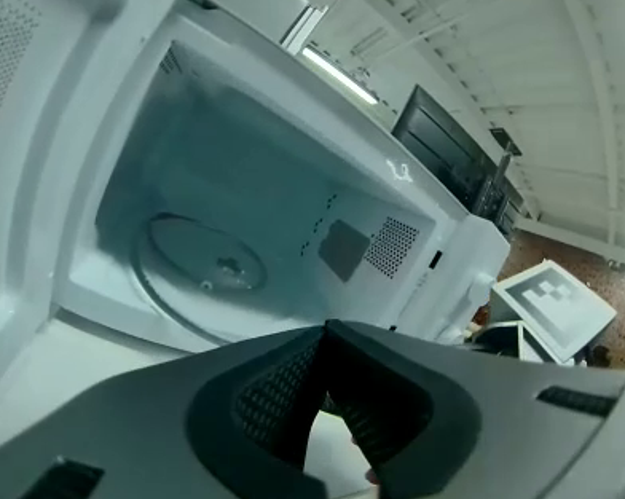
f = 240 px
depth to pixel (270, 295) - 30.5 centimeters.
measured depth of pixel (110, 230) - 20.1 centimeters.
est. distance pixel (311, 208) to pixel (496, 96) - 296.8 centimeters.
camera depth of pixel (302, 225) - 44.5 centimeters.
deeper of pixel (496, 96) and pixel (311, 208) - Pixel (496, 96).
lens-to-pixel (257, 273) distance - 33.9 centimeters.
pixel (482, 236) depth (from camera) - 23.2 centimeters.
